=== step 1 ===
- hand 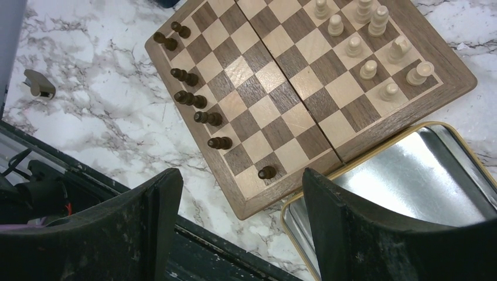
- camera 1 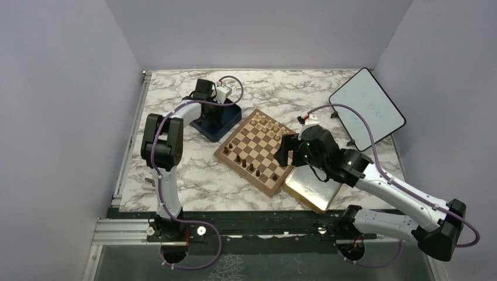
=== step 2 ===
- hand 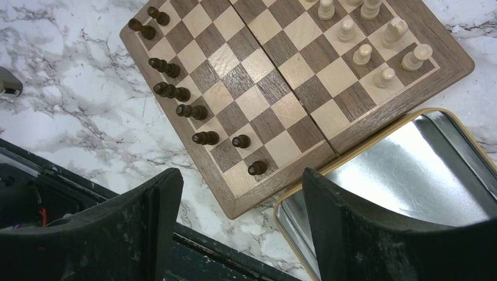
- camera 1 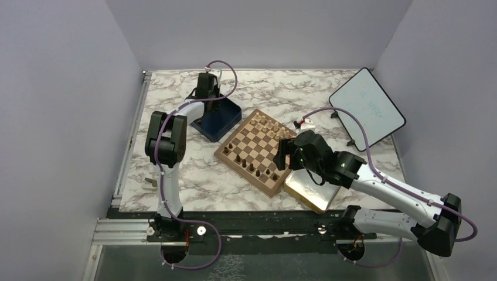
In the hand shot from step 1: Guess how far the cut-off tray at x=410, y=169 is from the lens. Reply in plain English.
Close to 271 millimeters.

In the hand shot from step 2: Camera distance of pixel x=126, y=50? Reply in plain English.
Roughly 366 millimeters from the viewpoint.

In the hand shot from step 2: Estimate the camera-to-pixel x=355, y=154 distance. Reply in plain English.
About 227 millimeters from the camera.

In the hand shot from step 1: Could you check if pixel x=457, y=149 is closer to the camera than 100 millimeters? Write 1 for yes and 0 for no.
0

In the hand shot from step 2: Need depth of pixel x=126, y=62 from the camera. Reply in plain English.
Roughly 366 millimeters from the viewpoint.

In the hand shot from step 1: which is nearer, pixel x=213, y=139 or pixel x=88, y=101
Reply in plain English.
I'd say pixel x=213, y=139.

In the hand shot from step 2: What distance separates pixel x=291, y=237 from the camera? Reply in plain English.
Its depth is about 259 millimeters.

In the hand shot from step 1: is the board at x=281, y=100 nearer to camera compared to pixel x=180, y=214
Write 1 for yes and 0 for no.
1

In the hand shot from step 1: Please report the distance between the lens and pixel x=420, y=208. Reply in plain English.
Somewhere near 268 millimeters.

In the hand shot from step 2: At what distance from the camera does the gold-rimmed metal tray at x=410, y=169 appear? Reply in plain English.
259 millimeters.

